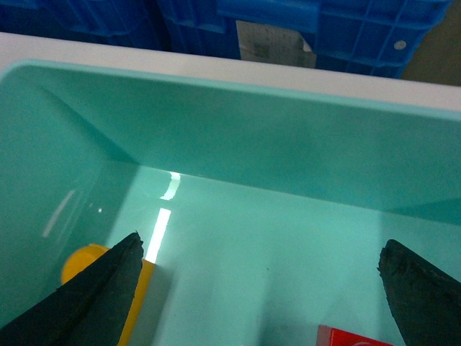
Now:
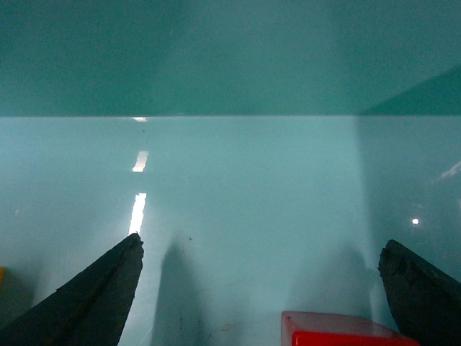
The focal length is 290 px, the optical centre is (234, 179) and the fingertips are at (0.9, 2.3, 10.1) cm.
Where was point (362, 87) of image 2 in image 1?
[391, 193]
